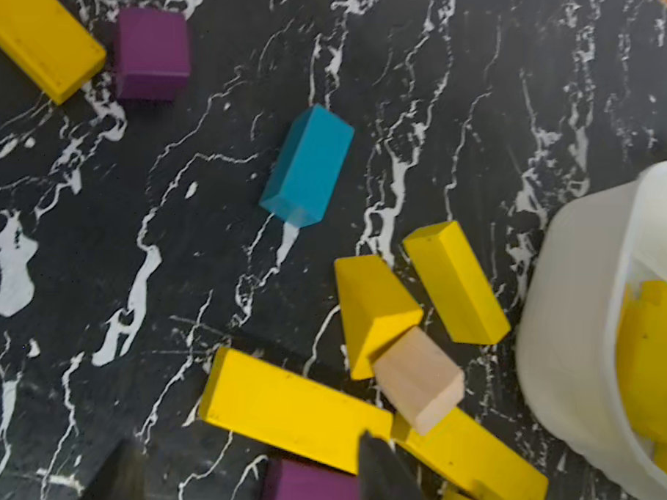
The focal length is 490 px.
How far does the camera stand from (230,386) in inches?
8.45

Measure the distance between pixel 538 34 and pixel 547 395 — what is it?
0.232 metres

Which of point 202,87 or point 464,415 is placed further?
point 464,415

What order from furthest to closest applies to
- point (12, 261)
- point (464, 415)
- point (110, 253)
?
point (464, 415), point (110, 253), point (12, 261)

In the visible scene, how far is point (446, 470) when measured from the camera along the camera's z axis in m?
0.266

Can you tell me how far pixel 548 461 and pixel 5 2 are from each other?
1.177ft

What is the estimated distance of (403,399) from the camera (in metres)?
0.239

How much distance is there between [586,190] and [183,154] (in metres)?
0.282

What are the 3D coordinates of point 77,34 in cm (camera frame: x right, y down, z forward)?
(-11.3, -8.9, 19.3)

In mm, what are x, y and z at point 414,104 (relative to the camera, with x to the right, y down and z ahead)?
(47, -84, 302)

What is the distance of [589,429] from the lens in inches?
10.69

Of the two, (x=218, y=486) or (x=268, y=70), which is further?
(x=268, y=70)

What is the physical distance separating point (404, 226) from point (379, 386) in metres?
0.082

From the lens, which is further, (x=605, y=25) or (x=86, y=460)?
(x=605, y=25)

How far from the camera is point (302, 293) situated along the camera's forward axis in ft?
0.829

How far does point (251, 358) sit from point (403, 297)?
0.081 m

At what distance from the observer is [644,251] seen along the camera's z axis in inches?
14.50

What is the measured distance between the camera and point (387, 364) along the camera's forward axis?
246mm

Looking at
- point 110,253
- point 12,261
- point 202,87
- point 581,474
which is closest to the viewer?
point 12,261

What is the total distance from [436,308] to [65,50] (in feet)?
0.744

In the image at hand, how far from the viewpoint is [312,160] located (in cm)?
23.4

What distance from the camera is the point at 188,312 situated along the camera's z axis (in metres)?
0.222

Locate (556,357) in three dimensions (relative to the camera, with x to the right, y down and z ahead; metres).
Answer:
(0.110, 0.049, 0.281)
